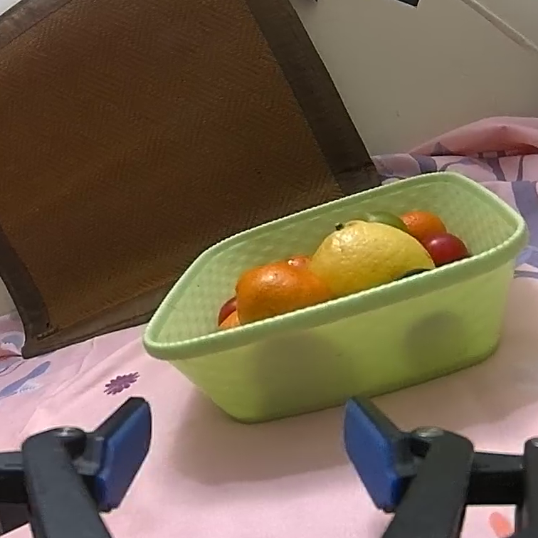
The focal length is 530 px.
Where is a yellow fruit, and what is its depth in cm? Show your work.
Pixel: (366, 255)
Opposite edges: (311, 270), (413, 238)
Apparent size = sqrt((413 - 311)**2 + (270 - 238)**2) = 107 px
Actual size ~ 5.0 cm
Depth = focal length * actual size / apparent size = 530 * 5.0 / 107 = 24.8 cm
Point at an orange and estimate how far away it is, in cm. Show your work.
Pixel: (279, 287)
Opposite edges: (237, 299), (317, 277)
Apparent size = sqrt((317 - 237)**2 + (299 - 277)**2) = 83 px
Actual size ~ 3.6 cm
Depth = focal length * actual size / apparent size = 530 * 3.6 / 83 = 23.0 cm
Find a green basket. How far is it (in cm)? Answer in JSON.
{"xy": [405, 331], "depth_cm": 19.9}
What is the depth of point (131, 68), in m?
0.456
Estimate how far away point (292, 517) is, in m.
0.175
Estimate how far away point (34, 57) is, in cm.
45.4
